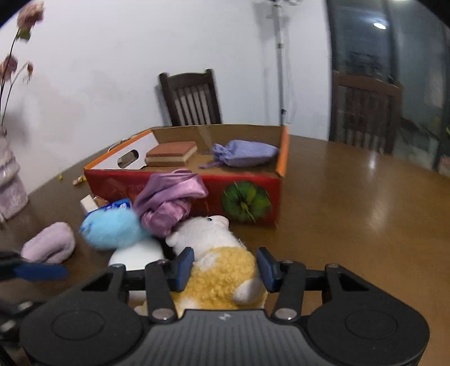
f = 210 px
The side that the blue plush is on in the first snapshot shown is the left.
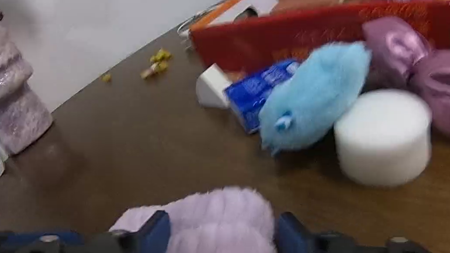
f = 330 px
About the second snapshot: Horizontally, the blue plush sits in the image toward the right.
